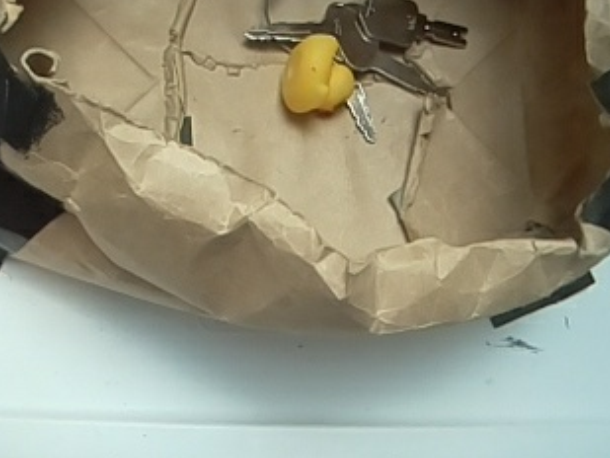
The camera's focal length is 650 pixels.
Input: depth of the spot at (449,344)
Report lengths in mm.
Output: roughly 299 millimeters
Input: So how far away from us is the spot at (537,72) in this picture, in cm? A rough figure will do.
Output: roughly 32 centimeters
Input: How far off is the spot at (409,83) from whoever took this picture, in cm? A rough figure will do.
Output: roughly 32 centimeters
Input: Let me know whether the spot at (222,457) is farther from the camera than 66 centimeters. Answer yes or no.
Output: no
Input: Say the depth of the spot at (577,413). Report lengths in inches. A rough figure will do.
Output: roughly 12 inches
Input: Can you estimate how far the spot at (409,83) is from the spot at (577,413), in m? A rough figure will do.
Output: roughly 0.16 meters
